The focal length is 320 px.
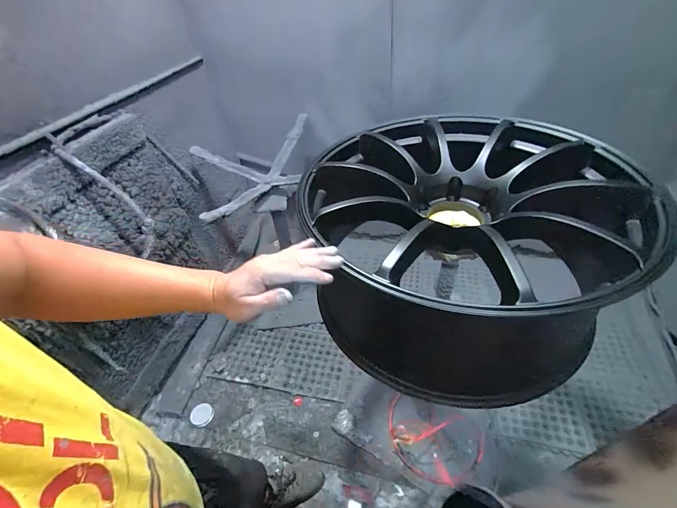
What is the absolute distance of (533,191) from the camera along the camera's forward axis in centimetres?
54.9

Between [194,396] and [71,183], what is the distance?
975 millimetres

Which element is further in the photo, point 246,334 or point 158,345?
point 246,334

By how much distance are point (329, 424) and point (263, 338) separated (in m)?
0.54

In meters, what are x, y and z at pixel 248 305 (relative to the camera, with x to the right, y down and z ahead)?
(-0.108, 0.062, 0.379)

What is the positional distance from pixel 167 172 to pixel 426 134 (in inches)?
41.63

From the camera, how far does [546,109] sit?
1.44 meters

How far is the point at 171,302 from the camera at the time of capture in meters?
0.40

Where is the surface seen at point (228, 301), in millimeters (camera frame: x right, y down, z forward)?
(-134, 59, 389)

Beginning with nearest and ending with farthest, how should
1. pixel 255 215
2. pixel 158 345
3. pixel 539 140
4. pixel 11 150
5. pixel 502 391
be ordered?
pixel 502 391, pixel 539 140, pixel 11 150, pixel 158 345, pixel 255 215

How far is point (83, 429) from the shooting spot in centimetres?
24.5

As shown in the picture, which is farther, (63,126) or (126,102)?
(126,102)

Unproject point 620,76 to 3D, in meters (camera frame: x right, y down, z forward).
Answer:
(1.123, -0.705, 1.267)

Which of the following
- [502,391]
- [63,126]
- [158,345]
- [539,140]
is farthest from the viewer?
[158,345]

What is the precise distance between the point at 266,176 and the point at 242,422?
103.3 centimetres

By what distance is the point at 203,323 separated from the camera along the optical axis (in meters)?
1.65

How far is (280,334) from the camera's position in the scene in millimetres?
1611

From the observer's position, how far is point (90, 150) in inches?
39.10

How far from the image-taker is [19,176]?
830 millimetres

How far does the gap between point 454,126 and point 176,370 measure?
1.52 metres

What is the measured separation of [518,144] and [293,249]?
622mm

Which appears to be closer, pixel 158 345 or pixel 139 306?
pixel 139 306

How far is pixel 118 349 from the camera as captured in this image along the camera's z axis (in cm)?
117.5
